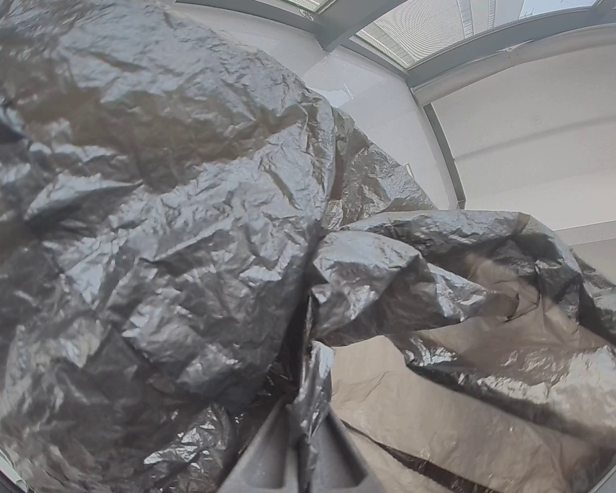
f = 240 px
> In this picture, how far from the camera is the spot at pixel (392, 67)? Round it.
About 147 centimetres from the camera.
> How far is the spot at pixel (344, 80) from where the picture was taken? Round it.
Its depth is about 90 centimetres.
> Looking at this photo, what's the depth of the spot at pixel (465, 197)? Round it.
Somewhere near 219 centimetres.
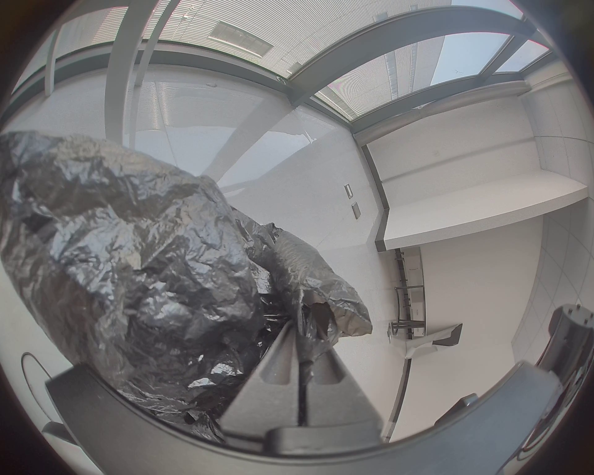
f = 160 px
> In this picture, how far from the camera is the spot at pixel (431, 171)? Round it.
About 168 centimetres from the camera.
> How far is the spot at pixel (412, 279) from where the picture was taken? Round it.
Its depth is about 219 centimetres.
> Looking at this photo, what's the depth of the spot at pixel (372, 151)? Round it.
Somewhere near 202 centimetres.
